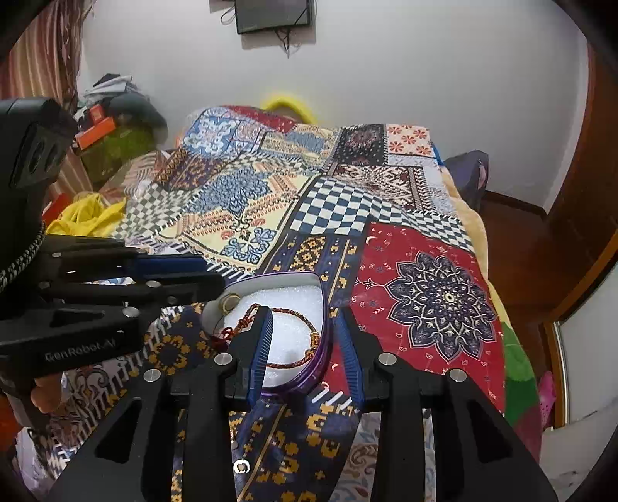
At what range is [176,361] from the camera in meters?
0.17

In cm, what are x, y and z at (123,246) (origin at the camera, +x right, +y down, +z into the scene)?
(-12.6, -0.6, 13.5)

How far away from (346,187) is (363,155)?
0.28 meters

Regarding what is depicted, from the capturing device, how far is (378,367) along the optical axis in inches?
2.85

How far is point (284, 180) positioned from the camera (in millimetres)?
338

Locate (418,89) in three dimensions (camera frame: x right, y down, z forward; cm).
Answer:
(63.2, -89.4, 93.5)

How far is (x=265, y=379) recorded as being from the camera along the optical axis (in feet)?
0.43

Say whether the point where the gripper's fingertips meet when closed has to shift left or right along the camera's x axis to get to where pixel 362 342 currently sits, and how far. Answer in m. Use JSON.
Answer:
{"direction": "right", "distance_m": 0.023}

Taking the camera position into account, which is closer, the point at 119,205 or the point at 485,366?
the point at 485,366

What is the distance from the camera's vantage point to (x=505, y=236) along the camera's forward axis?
42.30 inches

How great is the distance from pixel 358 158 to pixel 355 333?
1.820 ft

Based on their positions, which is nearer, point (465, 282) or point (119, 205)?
point (465, 282)

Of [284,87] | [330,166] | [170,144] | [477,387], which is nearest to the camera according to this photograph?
[477,387]

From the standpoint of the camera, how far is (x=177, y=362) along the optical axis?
17.1 centimetres

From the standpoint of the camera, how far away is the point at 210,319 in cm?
17.1

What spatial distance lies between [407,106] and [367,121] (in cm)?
25.4

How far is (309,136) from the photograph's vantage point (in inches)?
25.09

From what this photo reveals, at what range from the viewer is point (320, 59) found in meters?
0.94

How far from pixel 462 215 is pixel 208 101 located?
4.968 ft

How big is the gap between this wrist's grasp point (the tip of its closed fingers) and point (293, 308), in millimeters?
55

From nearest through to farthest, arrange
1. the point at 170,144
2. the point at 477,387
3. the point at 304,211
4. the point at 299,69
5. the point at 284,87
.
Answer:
1. the point at 477,387
2. the point at 304,211
3. the point at 299,69
4. the point at 284,87
5. the point at 170,144

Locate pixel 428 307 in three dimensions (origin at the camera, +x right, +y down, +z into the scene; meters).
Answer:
(0.110, 0.044, 0.181)

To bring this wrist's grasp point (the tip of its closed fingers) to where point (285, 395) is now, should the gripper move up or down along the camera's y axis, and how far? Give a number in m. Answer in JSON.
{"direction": "down", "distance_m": 0.063}

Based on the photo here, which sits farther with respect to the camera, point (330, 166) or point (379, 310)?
point (330, 166)

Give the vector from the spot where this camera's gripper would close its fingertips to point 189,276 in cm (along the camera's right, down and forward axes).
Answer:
(-6.7, -2.4, 0.1)

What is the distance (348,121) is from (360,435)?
1396mm
